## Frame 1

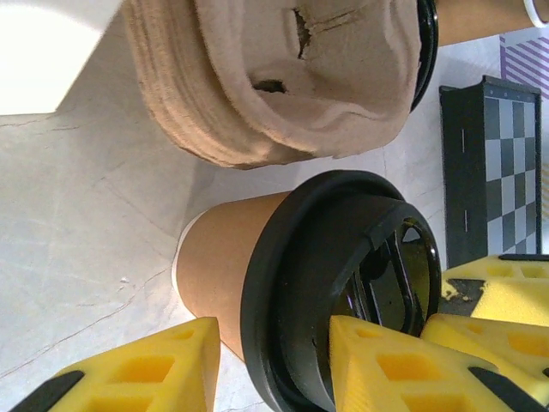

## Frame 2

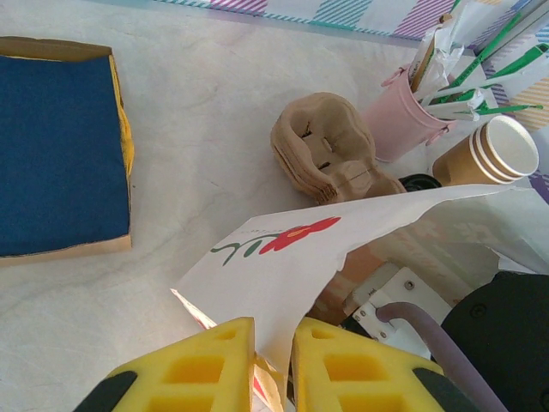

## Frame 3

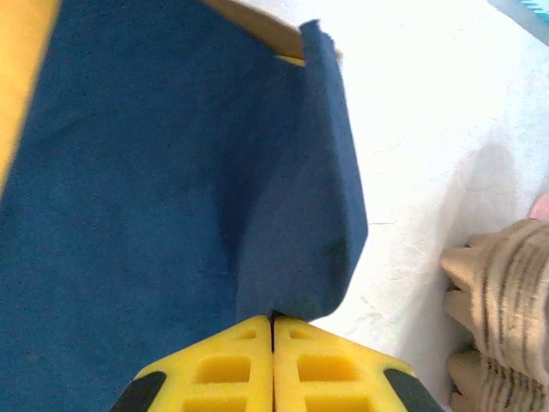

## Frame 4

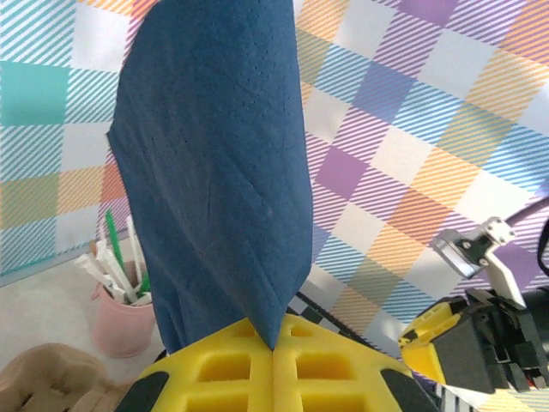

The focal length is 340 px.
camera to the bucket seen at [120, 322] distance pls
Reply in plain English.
The estimated depth of the bucket seen at [120, 322] from the camera is 46.8 cm.
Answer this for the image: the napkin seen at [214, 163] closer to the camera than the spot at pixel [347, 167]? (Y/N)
Y
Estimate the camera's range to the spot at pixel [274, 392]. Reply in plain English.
The camera's distance to the spot at pixel [274, 392] comes out to 5.7 cm.
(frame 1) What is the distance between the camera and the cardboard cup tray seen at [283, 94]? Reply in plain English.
The range from the camera to the cardboard cup tray seen at [283, 94] is 12.8 cm.
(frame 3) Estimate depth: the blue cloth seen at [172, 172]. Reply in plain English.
From the lens, the blue cloth seen at [172, 172] is about 13.5 cm away.
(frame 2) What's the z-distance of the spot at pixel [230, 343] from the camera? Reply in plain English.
Measured from the camera, the spot at pixel [230, 343] is 7.4 cm away.
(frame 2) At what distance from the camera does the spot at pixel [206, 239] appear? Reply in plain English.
The depth of the spot at pixel [206, 239] is 37.7 cm.
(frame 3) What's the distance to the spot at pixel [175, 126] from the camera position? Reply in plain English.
The depth of the spot at pixel [175, 126] is 13.3 cm.
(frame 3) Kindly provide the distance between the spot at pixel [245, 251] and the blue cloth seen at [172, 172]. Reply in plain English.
The spot at pixel [245, 251] and the blue cloth seen at [172, 172] sit about 4.7 cm from each other.
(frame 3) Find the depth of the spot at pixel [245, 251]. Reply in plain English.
The depth of the spot at pixel [245, 251] is 15.2 cm.
